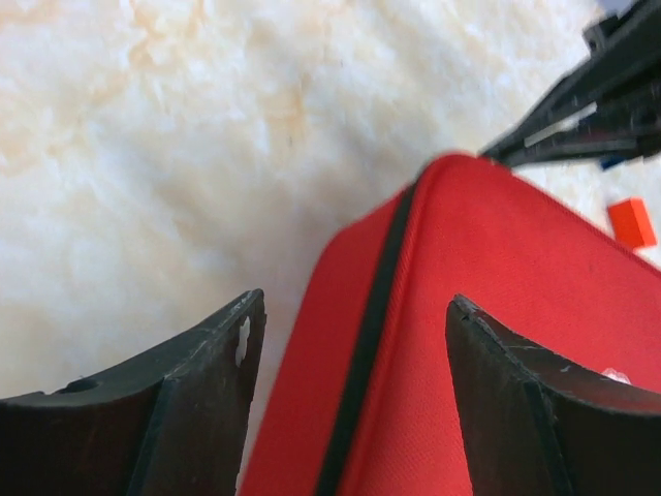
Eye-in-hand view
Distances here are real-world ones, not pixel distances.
Prompt: Please determine how far apart the spot at (483, 205) and the spot at (133, 231) are.
Response: 17.4 centimetres

Prompt: From where the camera sits, does the spot at (395, 118) lie nearer than the spot at (518, 249)?
Response: No

Prompt: camera to the spot at (433, 216) longer than camera to the spot at (652, 364)?
Response: No

